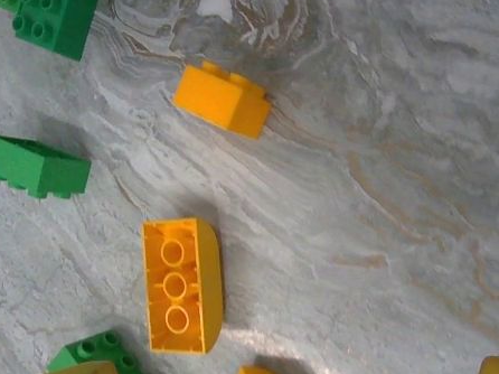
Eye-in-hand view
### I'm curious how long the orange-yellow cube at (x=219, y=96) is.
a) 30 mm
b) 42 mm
b) 42 mm

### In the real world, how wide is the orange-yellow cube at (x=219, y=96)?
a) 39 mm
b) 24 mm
b) 24 mm

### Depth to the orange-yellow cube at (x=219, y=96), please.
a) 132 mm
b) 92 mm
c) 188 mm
c) 188 mm

